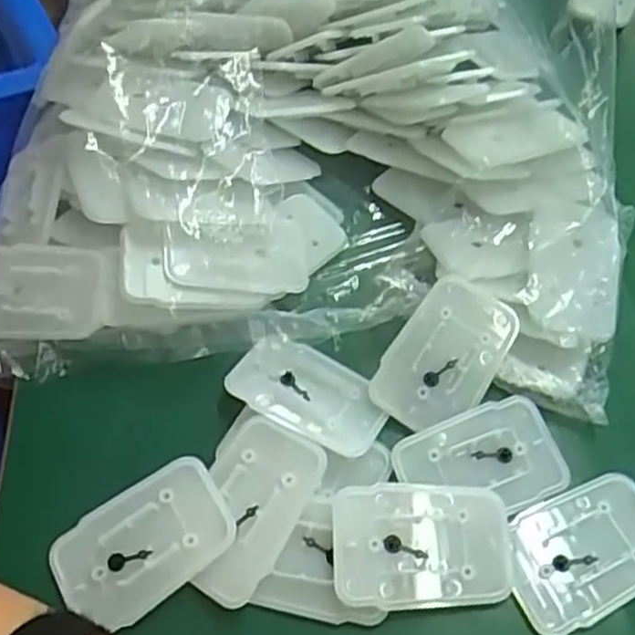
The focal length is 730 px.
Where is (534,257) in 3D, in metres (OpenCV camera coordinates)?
(0.096, -0.027, 0.322)

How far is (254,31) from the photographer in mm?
357

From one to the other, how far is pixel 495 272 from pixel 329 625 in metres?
0.164

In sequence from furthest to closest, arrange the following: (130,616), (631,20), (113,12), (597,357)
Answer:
(631,20), (113,12), (597,357), (130,616)

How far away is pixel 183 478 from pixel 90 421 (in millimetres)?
73

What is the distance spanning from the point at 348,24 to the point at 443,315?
0.546ft

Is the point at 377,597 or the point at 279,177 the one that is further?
the point at 279,177

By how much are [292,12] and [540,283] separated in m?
0.189

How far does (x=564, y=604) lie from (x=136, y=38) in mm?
317

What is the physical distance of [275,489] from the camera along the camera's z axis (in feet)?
0.957

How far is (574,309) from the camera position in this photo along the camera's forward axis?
322 millimetres

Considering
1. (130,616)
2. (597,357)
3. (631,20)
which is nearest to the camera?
(130,616)

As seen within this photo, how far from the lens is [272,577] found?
28.3 centimetres

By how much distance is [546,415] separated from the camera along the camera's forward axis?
12.52 inches

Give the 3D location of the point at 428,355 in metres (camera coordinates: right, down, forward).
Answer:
(0.048, 0.016, 0.318)

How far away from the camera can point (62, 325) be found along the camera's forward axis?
328mm

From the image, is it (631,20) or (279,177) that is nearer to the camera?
(279,177)

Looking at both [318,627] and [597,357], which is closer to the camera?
[318,627]

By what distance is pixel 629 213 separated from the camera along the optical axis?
34.2 centimetres

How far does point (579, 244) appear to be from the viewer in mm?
333

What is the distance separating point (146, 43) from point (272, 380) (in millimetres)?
182

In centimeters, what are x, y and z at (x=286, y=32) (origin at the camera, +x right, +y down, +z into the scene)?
(-1.6, -14.5, 36.3)

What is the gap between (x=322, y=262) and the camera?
1.185 feet
